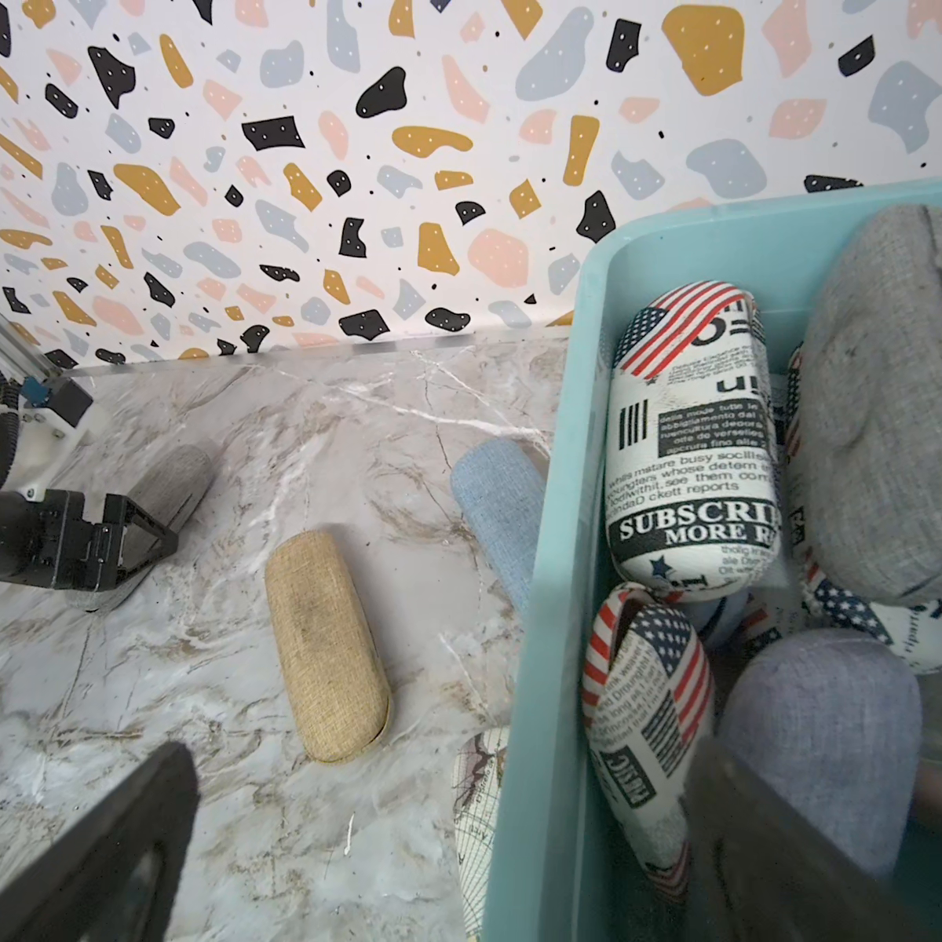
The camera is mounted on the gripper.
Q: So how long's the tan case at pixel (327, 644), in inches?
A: The length of the tan case at pixel (327, 644) is about 6 inches.
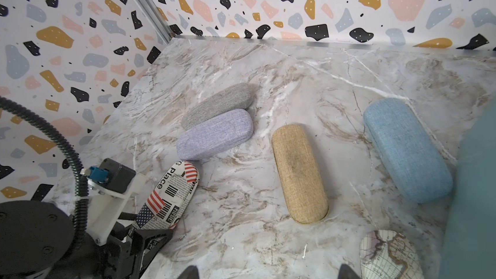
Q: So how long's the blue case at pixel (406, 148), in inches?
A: The length of the blue case at pixel (406, 148) is about 6 inches.
